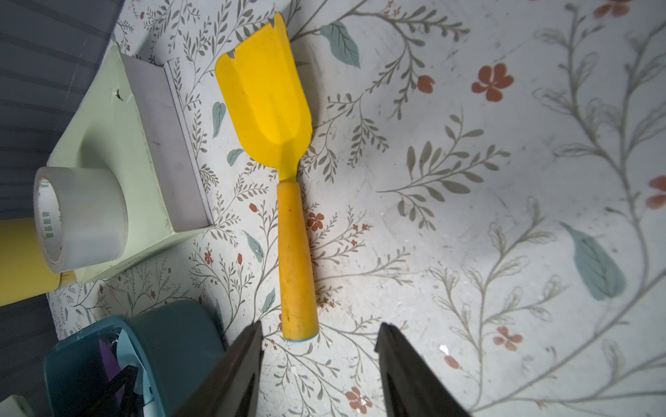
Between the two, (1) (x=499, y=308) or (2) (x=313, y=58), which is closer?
(1) (x=499, y=308)

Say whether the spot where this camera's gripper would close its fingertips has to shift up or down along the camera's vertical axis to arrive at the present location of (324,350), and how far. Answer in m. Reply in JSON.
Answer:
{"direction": "down", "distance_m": 0.056}

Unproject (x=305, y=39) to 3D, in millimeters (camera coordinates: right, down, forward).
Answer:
(-12, -110, 167)

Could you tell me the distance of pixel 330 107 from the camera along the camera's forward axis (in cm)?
16.1

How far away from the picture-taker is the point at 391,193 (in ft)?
0.48

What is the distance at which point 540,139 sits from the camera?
4.37 inches

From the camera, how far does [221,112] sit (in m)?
0.22

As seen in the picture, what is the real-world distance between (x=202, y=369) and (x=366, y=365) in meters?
0.14

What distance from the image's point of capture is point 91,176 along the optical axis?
231 millimetres

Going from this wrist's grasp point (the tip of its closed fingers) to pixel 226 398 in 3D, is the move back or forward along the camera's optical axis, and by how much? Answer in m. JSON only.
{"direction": "back", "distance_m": 0.037}

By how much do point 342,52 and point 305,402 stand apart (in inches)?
9.98

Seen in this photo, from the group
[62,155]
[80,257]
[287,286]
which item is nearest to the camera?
[287,286]

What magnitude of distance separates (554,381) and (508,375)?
0.060 feet

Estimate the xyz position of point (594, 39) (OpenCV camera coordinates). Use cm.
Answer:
(11.7, -6.6, 10.0)

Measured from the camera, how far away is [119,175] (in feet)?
0.79

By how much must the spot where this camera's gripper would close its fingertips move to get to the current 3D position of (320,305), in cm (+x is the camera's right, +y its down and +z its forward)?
(-0.3, 2.2, 8.5)

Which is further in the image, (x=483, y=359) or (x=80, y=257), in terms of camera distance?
(x=80, y=257)

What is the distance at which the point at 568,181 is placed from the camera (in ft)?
0.35

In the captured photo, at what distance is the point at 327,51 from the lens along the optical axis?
15.9 cm

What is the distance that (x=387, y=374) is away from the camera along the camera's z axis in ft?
0.30

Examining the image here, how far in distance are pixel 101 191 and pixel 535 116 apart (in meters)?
0.34

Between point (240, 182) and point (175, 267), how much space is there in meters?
0.15

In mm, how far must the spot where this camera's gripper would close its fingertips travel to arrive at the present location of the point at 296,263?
67

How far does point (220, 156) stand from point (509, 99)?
0.22m

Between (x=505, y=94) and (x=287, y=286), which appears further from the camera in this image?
(x=287, y=286)

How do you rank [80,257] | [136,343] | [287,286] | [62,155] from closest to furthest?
[287,286]
[136,343]
[80,257]
[62,155]

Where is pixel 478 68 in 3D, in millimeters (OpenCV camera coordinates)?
(80, -65, 120)
